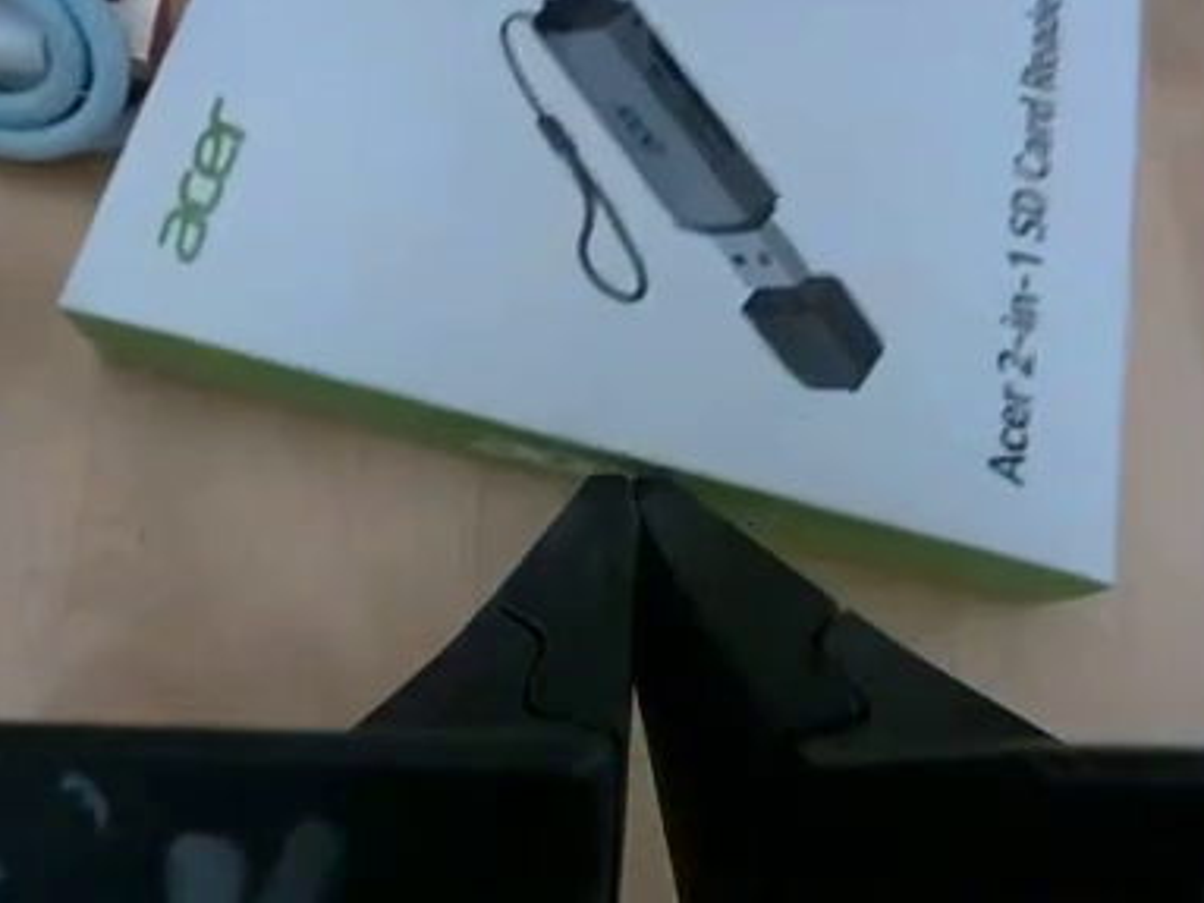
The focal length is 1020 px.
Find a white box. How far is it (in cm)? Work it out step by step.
Position in the image: (325, 262)
Edge pixels: (173, 41), (1128, 289)
Size in pixels = sqrt((1128 - 173)**2 + (289 - 41)**2) = 987 px
True size ~ 11.9 cm
Distance from the camera = focal length * true size / size in pixels = 1020 * 11.9 / 987 = 12.3 cm
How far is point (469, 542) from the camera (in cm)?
12.1
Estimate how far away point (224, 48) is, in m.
0.122
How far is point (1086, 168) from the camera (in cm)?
12.8
